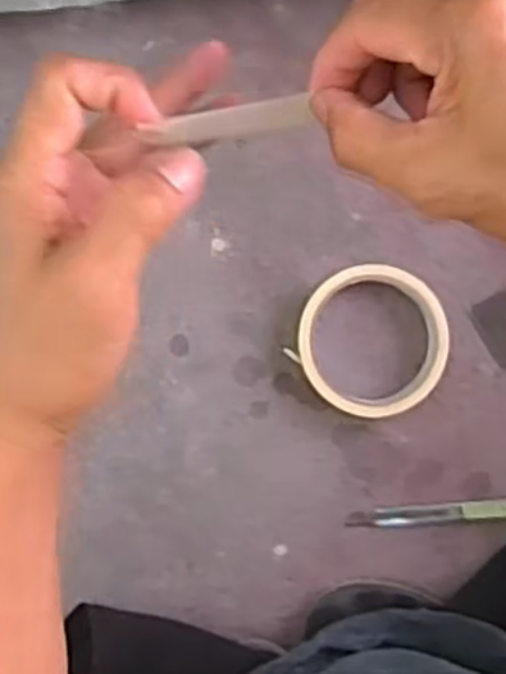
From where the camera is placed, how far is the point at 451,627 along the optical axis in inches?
19.76

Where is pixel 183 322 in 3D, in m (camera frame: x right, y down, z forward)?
(-0.046, -0.011, 0.601)

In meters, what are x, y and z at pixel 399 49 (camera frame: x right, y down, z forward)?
(0.048, -0.095, 0.291)

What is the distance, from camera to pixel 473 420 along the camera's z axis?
59.7 centimetres

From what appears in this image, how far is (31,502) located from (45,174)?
116 millimetres

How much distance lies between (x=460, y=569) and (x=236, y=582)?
0.142m

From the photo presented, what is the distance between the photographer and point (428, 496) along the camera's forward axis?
0.595 m

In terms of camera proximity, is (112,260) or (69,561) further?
(69,561)

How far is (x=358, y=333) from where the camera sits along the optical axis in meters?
0.594

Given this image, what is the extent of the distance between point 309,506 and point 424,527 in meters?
0.074

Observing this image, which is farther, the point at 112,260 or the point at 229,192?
the point at 229,192

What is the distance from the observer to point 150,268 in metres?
0.603

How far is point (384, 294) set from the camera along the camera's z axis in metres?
0.596

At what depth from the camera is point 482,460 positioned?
0.601m

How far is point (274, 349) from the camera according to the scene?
59.3 cm

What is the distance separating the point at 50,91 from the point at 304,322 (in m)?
0.316

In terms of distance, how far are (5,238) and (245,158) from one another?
1.035 ft

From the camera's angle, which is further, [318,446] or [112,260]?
[318,446]

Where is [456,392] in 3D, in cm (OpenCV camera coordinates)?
(13.1, 3.4, 59.5)

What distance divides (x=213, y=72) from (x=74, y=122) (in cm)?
7.6

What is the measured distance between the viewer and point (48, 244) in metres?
0.298
